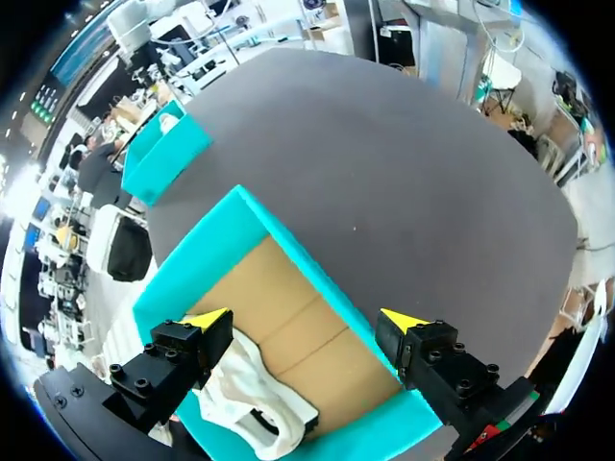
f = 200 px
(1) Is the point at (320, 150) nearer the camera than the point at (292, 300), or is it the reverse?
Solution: the point at (292, 300)
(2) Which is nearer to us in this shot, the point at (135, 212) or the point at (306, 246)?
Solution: the point at (306, 246)
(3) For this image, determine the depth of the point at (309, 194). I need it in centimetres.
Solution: 38.1 centimeters
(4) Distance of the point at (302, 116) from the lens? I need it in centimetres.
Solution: 47.4 centimeters
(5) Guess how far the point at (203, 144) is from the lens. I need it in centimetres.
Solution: 53.3 centimeters
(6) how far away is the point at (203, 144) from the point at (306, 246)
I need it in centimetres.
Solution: 47.9 centimeters
